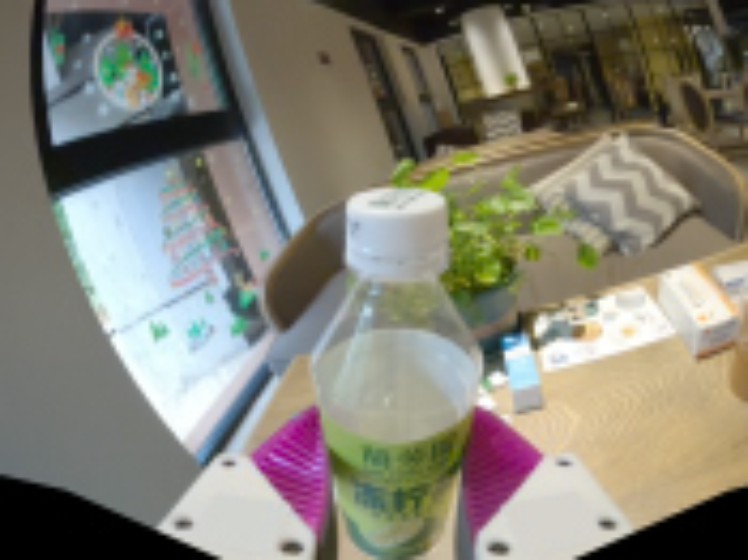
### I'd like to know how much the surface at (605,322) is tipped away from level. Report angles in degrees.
around 2 degrees

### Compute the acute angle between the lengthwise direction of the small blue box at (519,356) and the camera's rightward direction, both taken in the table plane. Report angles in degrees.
around 82 degrees

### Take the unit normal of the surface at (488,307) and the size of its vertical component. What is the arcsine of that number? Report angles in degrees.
around 10 degrees

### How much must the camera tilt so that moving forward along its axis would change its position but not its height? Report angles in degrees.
around 20 degrees

